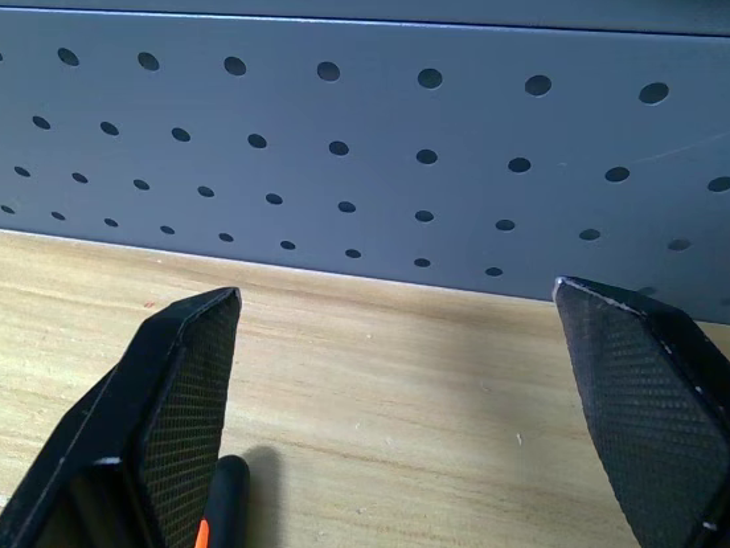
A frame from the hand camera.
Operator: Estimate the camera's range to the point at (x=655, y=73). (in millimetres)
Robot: 114 millimeters.
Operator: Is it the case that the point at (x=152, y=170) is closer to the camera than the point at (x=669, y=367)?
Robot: No.
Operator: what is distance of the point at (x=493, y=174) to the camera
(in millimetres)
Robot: 146 millimeters.
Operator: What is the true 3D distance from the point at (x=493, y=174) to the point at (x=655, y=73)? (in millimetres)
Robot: 45 millimeters.
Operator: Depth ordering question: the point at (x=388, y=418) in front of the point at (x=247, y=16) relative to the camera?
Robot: No.
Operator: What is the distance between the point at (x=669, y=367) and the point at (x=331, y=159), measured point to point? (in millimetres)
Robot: 109 millimeters.
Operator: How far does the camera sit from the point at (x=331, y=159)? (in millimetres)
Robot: 153 millimeters.
